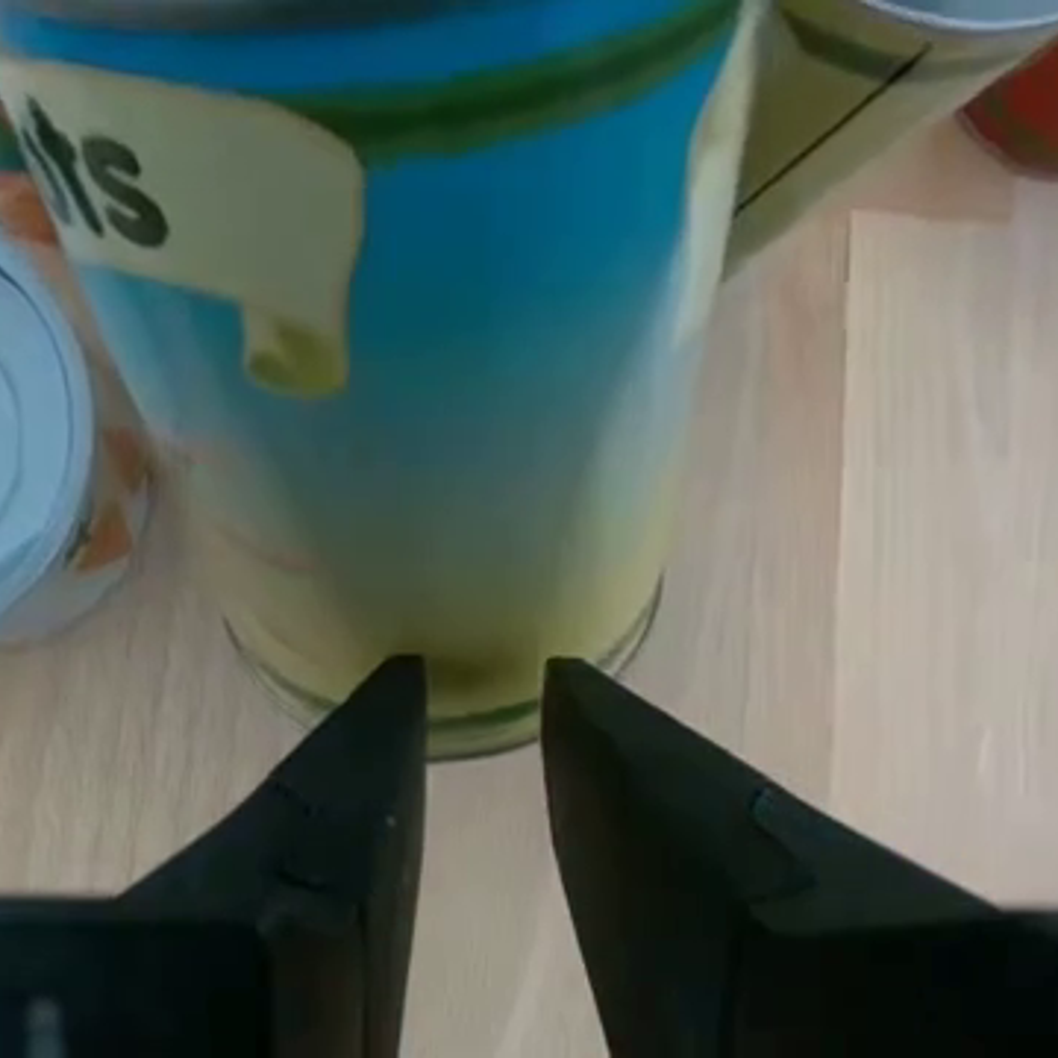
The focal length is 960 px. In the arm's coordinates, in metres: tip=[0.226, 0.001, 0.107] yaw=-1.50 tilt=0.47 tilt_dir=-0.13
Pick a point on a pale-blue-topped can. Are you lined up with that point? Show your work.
Pale-blue-topped can: pixel (386, 201)
Where the gripper would land: (469, 686)
Error right in the image ≈ -0.016 m
Error up in the image ≈ 0.035 m
Image right, in the arm's axes = (cos(yaw), sin(yaw)) = (cos(-1.50), sin(-1.50)) = (0.071, -0.997)
Image up, in the arm's axes = (-sin(yaw), cos(yaw)) = (0.997, 0.071)
Move = error right × image right + error up × image up = -0.016 × (0.071, -0.997) + 0.035 × (0.997, 0.071) = (0.034, 0.018) m
New position = tip + move = (0.226, 0.001) + (0.034, 0.018) = (0.260, 0.019) m
Distance to move = √(0.034² + 0.018²) = 0.038 m
Lined up (within 0.02 m)? 0.038 ≥ 0.02, so no
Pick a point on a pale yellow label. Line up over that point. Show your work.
Pale yellow label: pixel (204, 189)
Where the gripper would land: (469, 686)
Error right in the image ≈ -0.028 m
Error up in the image ≈ 0.036 m
Image right, in the arm's axes = (cos(yaw), sin(yaw)) = (cos(-1.50), sin(-1.50)) = (0.071, -0.997)
Image up, in the arm's axes = (-sin(yaw), cos(yaw)) = (0.997, 0.071)
Move = error right × image right + error up × image up = -0.028 × (0.071, -0.997) + 0.036 × (0.997, 0.071) = (0.034, 0.030) m
New position = tip + move = (0.226, 0.001) + (0.034, 0.030) = (0.260, 0.031) m
Distance to move = √(0.034² + 0.030²) = 0.045 m
Lined up before moving (within 0.02 m)? 0.045 ≥ 0.02, so no
